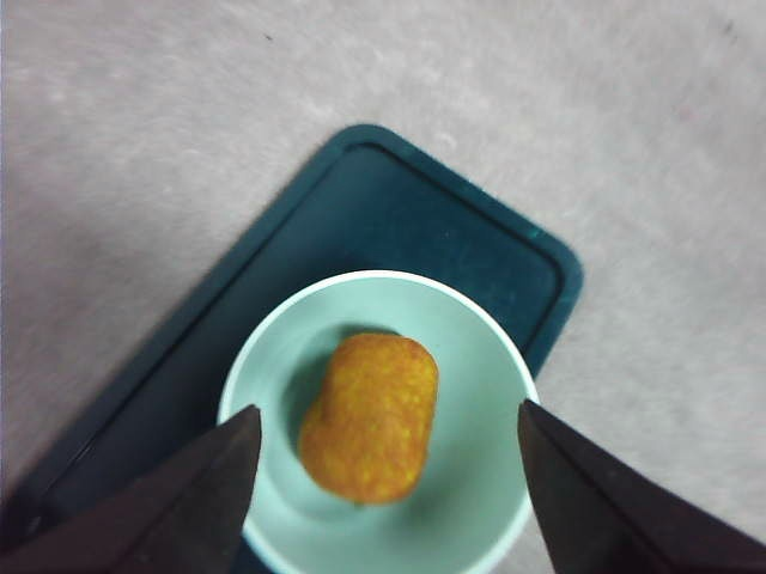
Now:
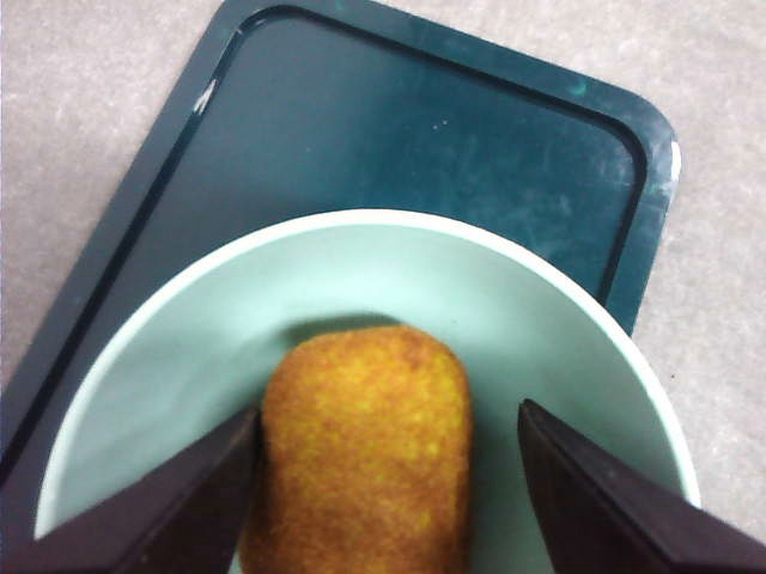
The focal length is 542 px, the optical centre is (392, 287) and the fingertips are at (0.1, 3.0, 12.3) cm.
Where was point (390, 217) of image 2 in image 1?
[415, 278]
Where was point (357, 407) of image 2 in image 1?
[382, 370]
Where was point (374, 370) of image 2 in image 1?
[393, 354]
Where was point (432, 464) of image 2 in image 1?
[415, 406]
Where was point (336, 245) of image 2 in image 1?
[381, 288]
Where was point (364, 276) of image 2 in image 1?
[396, 308]
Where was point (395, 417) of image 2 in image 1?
[400, 379]
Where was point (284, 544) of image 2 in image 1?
[334, 427]
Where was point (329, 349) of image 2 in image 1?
[371, 340]
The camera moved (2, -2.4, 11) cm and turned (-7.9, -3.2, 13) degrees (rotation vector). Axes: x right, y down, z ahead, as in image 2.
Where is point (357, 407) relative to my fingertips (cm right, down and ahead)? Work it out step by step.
Same point in image 1: (382, 370)
Lens distortion: small
With the camera's turn undone = (382, 370) rotated by (7.9, 3.2, -13) degrees = (422, 292)
Shift in y = 292 - 407 = -115 px
Pixels from centre = 292 - 287 = 5 px
Depth = (focal length * move down - pixels from centre * move ahead) / shift = (542 * (-2.4) - 5 * 11) / (-115) = (-1300.8 - 55) / (-115) = -1355.8 / (-115) = 11.8 cm
Right of the camera = (x - centre x) * depth / focal length = (357 - 392) * 11.8 / 542 = -0.8 cm
Down from the camera = (y - centre y) * depth / focal length = (407 - 287) * 11.8 / 542 = 2.6 cm
From the fingertips = (right, down, depth) - fingertips = (-0.8, 2.6, 11.8) - (0.1, 3.0, 12.3) = (-0.9, -0.4, -0.5) cm
Between the fingers? yes
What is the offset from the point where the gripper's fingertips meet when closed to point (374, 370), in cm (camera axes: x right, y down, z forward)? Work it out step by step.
Same point in image 1: (393, 354)
Lens distortion: small
With the camera's turn undone = (393, 354) rotated by (7.9, 3.2, -13) degrees = (430, 274)
Shift in y = 274 - 370 = -96 px
Pixels from centre = 274 - 287 = -13 px
Depth = (focal length * move down - pixels from centre * move ahead) / shift = (542 * (-2.4) - (-13) * 11) / (-96) = (-1300.8 - (-143)) / (-96) = -1157.8 / (-96) = 12.1 cm
Right of the camera = (x - centre x) * depth / focal length = (374 - 392) * 12.1 / 542 = -0.4 cm
Down from the camera = (y - centre y) * depth / focal length = (370 - 287) * 12.1 / 542 = 1.9 cm
From the fingertips = (right, down, depth) - fingertips = (-0.4, 1.9, 12.1) - (0.1, 3.0, 12.3) = (-0.5, -1.1, -0.2) cm
Between the fingers? maybe
